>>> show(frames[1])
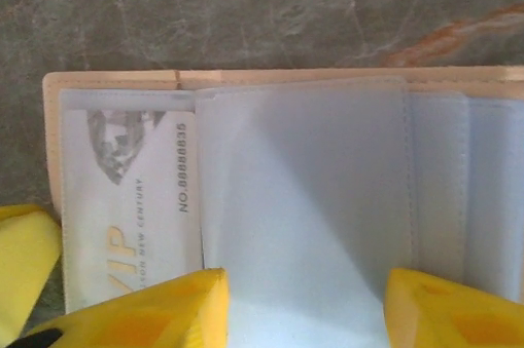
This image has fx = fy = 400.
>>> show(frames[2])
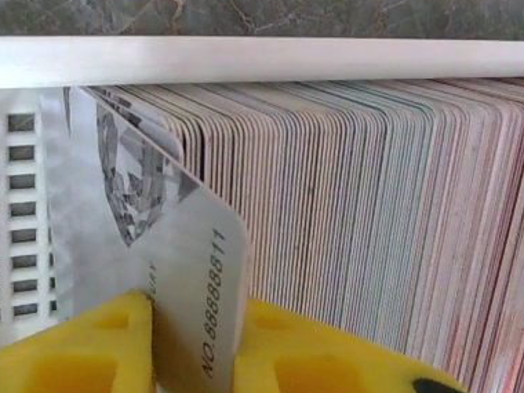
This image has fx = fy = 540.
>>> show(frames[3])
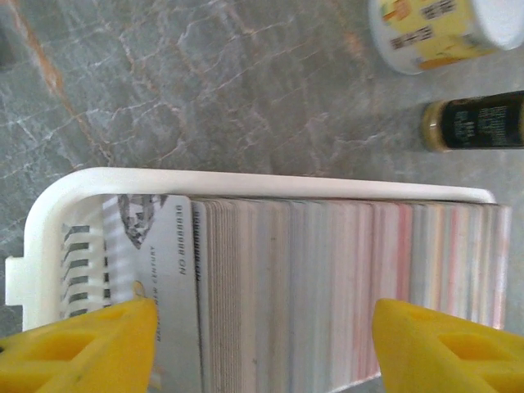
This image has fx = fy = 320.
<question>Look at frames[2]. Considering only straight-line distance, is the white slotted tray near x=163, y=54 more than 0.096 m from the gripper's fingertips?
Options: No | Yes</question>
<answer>No</answer>
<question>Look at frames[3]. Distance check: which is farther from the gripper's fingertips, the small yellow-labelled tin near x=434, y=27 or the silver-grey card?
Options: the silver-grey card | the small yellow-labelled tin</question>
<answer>the small yellow-labelled tin</answer>
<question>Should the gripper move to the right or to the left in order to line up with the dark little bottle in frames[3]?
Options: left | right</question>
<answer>right</answer>
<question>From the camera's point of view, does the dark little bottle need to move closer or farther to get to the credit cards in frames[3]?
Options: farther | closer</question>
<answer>closer</answer>
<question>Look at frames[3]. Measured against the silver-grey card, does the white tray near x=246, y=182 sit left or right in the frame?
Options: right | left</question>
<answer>right</answer>
